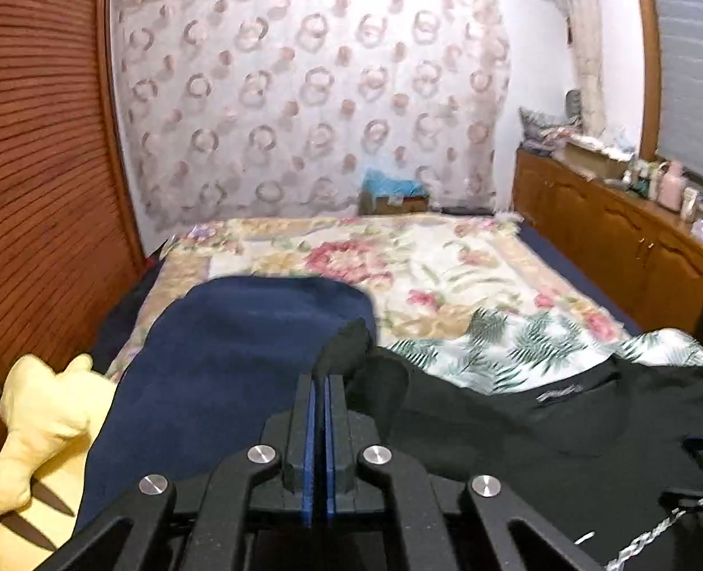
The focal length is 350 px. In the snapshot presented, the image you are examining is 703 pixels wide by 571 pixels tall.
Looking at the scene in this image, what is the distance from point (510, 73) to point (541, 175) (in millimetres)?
668

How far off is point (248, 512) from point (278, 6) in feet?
6.587

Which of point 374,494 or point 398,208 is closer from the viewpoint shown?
point 374,494

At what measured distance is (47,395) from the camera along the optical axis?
0.277 m

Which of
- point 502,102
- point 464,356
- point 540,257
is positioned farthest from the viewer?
point 502,102

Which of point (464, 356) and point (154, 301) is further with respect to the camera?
point (154, 301)

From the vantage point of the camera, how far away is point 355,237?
120.7 cm

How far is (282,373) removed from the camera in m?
0.176

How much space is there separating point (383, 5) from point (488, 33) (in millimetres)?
651

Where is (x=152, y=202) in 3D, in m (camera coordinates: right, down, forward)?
(-1.126, -0.491, 1.750)

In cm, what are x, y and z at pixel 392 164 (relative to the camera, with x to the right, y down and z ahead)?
(24.3, -68.6, 191.5)

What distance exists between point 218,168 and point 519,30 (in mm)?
2041

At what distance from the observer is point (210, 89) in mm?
1517

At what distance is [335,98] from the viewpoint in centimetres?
168.6

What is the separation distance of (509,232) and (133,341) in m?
1.319

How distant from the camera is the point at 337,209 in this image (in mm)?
1992

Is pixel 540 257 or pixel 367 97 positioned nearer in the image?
pixel 540 257

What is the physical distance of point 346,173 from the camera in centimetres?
189.9

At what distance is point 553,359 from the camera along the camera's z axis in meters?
0.323

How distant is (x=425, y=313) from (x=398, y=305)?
0.231 ft

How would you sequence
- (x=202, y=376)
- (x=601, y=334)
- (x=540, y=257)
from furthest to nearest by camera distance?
(x=540, y=257), (x=601, y=334), (x=202, y=376)

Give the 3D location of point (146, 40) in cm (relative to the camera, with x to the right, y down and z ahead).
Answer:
(-102.9, -131.8, 127.5)

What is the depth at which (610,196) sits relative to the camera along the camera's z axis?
4.257 ft
